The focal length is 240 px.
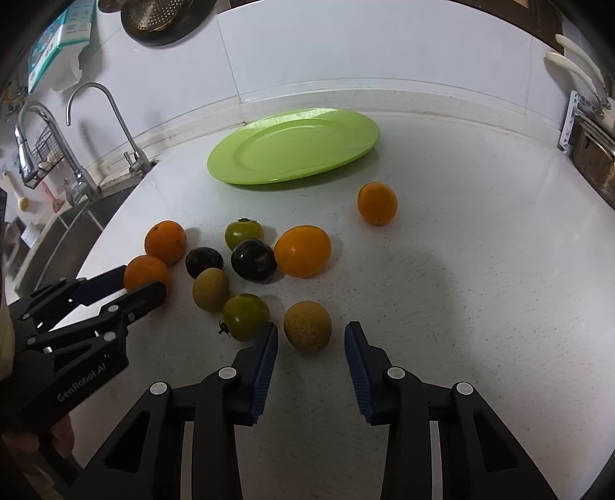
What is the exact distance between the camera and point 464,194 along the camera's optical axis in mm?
189

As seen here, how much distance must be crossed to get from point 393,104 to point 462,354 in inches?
15.83

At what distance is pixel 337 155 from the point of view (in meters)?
0.233

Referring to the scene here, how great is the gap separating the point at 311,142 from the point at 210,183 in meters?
0.138

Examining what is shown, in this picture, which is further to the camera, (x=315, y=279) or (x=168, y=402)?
(x=315, y=279)

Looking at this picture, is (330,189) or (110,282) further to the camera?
(330,189)

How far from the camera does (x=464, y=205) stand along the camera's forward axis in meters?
0.181

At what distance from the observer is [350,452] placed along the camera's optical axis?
0.091 metres

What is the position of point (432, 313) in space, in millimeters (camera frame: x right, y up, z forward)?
(74, -30, 130)

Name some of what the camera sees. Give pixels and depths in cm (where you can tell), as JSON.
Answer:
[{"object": "tan fruit", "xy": [308, 326], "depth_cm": 11.5}, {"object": "white counter", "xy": [461, 269], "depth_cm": 14.4}, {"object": "box", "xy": [62, 42]}, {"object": "small orange fruit", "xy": [377, 203], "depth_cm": 16.2}, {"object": "yellow-orange fruit", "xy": [303, 251], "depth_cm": 14.1}, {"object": "green plate", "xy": [231, 162], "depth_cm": 26.2}]

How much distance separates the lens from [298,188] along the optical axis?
22.4 centimetres

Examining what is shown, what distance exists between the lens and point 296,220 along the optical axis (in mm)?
196

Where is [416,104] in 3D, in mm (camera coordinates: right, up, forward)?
(187, 283, 318)

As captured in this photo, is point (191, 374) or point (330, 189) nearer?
point (191, 374)

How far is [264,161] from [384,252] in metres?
0.184

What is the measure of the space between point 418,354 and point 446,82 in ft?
1.468

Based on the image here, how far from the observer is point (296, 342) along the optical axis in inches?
4.59

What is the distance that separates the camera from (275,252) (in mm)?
150
